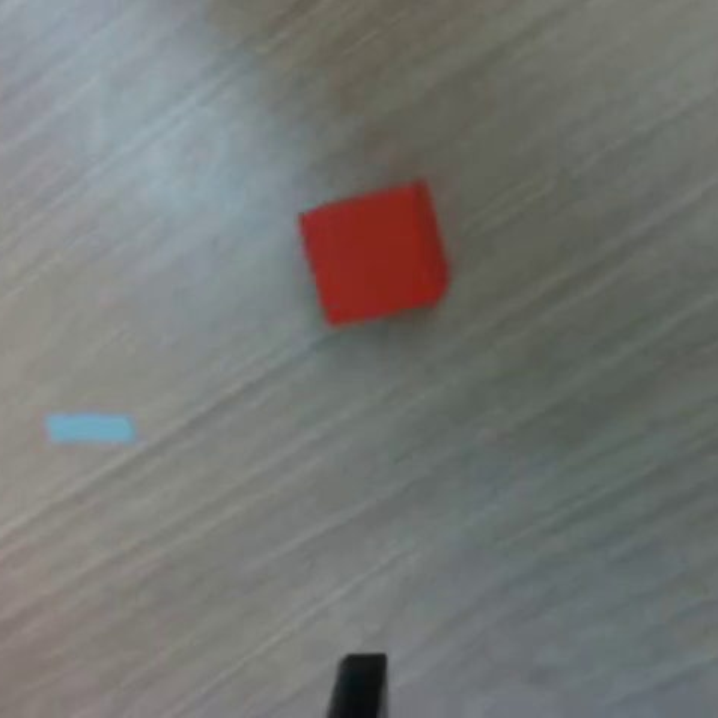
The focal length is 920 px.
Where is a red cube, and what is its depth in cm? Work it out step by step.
Pixel: (375, 250)
Edge pixels: (361, 196), (391, 314)
Size in the image = √((391 − 361)² + (314 − 196)²) = 122 px
Physical size ≈ 2.6 cm
Depth = focal length × physical size / size in the image = 920 × 2.6 / 122 = 19.6 cm
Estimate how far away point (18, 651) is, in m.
0.270
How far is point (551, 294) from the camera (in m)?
0.222
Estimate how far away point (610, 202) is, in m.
0.214
